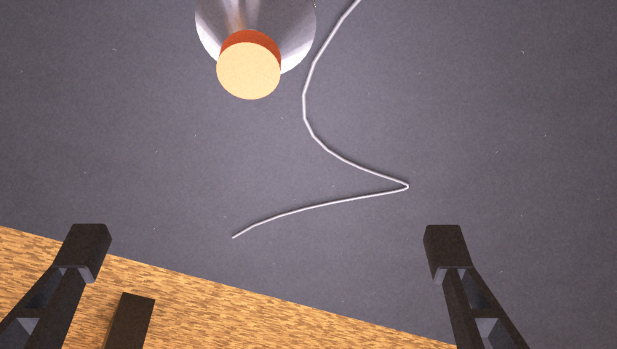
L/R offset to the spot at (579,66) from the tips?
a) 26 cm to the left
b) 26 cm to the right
b
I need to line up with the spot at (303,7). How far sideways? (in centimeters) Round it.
1 cm to the right
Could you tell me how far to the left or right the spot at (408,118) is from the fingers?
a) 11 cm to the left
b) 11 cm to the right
b
